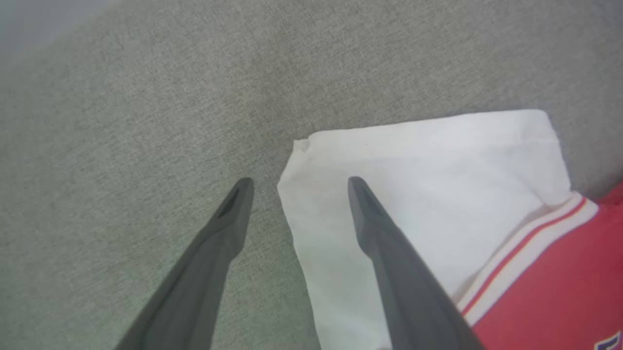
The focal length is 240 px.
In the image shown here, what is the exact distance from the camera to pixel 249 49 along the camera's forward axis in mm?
136

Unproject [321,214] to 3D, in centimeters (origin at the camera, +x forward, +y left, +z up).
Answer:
(12.9, -0.5, -2.6)

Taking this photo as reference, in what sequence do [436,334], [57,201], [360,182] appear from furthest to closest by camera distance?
[57,201] → [360,182] → [436,334]

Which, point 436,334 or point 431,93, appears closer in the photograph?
point 436,334

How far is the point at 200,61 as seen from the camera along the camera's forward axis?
0.135 metres

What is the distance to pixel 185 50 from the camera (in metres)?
0.136

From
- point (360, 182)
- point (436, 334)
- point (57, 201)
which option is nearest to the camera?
point (436, 334)

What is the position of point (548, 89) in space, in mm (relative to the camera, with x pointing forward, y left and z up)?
(137, -141, 46)

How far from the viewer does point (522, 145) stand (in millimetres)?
133

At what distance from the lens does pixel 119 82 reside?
13.5 cm

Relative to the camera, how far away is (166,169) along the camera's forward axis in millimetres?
129

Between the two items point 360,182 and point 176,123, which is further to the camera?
point 176,123

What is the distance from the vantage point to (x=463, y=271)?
130mm

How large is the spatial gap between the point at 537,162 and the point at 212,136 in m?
0.185

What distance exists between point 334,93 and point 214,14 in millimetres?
86

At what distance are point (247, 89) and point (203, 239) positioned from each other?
8.9cm

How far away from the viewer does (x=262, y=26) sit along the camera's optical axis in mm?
138

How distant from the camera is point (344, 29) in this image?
13.7 cm

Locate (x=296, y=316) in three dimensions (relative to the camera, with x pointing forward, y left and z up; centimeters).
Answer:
(12.6, 0.9, -8.1)

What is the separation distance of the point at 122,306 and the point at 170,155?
0.285 ft

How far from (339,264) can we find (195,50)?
0.479 ft

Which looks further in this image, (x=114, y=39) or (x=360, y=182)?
(x=114, y=39)

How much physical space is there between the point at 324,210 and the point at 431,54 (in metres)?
0.108
